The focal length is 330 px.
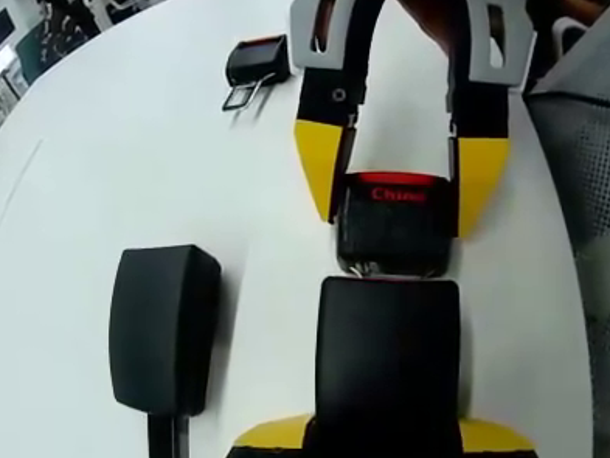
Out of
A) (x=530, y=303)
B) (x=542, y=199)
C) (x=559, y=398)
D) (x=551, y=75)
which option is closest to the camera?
(x=559, y=398)

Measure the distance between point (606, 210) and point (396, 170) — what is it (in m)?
0.12

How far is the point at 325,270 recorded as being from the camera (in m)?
0.15

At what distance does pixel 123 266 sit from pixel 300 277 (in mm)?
87

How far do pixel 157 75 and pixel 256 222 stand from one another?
0.25m

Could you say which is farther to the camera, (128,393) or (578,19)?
(578,19)

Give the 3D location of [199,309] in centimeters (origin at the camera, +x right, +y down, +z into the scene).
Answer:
(-4.7, 3.3, 13.4)

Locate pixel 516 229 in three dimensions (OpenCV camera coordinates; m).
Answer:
(0.102, -0.002, 0.137)

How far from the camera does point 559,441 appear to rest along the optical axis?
3.31 inches

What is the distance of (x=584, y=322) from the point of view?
0.11 m

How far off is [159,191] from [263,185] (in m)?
0.08

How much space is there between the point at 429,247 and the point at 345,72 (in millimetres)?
79

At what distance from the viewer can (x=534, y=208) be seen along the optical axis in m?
0.14

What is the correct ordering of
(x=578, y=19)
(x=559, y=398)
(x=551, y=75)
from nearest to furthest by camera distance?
1. (x=559, y=398)
2. (x=551, y=75)
3. (x=578, y=19)

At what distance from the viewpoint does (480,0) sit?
0.09 metres

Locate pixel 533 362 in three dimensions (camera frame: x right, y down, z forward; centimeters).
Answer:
(9.4, 5.6, 10.5)

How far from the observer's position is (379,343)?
0.10 meters

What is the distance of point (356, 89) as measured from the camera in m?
0.13

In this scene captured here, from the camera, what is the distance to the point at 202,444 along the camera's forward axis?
121mm

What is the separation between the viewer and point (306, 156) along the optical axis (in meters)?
0.14

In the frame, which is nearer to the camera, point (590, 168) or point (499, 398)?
point (499, 398)

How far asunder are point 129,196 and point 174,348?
5.37 inches
